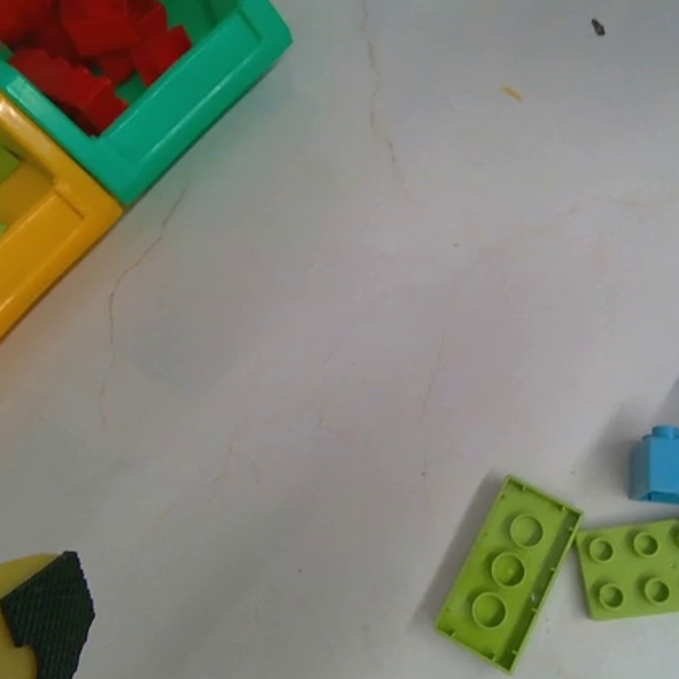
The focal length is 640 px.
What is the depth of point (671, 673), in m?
0.225
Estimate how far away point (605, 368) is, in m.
0.265
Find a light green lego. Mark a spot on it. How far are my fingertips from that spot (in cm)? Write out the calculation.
Where the fingertips would meet: pixel (396, 585), depth ~ 9.4 cm
Light green lego: pixel (491, 608), depth ~ 23.3 cm
Ahead = object depth - fingertip depth = 23.3 - 9.4 = 13.9 cm
Right of the fingertips ~ 3.7 cm
Down from the fingertips ~ 6.1 cm
Distance = sqrt(ahead**2 + right**2 + down**2) = sqrt(13.9**2 + 3.7**2 + 6.1**2) = 15.6 cm
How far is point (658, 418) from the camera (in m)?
0.255
